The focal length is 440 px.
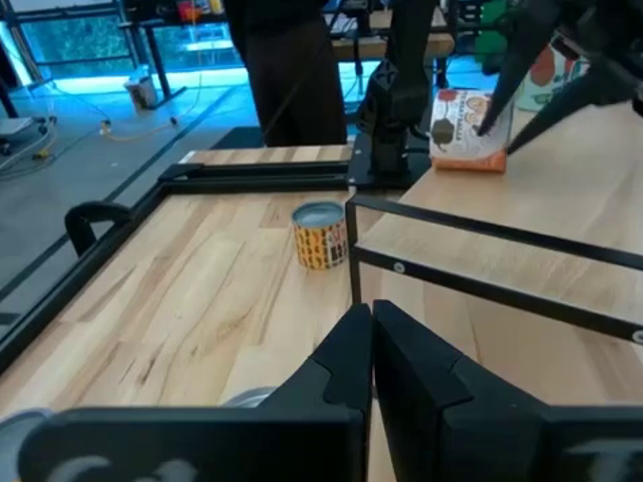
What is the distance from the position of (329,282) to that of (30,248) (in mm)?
2216

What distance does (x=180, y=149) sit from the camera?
303.5 cm

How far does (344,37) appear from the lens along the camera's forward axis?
1.765 m

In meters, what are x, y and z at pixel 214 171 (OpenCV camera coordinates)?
(-0.179, -0.117, 0.740)

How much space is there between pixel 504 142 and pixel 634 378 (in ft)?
0.719

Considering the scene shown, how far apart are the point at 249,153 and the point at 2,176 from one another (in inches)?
119.16

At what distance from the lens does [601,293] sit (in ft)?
0.745

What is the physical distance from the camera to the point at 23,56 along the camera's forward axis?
13.416 feet

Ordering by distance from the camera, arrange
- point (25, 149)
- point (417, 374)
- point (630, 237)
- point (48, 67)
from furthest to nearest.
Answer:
point (48, 67)
point (25, 149)
point (630, 237)
point (417, 374)

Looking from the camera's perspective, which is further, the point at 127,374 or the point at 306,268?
the point at 306,268

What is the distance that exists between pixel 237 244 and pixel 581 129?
16.03 inches

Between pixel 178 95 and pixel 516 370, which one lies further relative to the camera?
pixel 178 95

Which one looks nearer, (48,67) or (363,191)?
(363,191)

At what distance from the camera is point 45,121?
11.848ft

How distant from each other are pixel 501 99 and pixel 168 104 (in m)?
4.182

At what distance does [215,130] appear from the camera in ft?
10.816

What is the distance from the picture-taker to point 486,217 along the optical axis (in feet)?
0.985

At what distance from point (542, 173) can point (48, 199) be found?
2.913m

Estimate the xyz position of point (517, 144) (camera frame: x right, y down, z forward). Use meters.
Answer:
(0.138, -0.068, 0.306)

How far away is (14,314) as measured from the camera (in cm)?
174.0

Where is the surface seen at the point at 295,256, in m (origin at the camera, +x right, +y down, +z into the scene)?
(-0.031, 0.019, 0.539)

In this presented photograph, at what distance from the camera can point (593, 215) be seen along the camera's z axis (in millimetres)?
291

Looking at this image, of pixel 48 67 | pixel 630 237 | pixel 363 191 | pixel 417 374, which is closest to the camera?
pixel 417 374
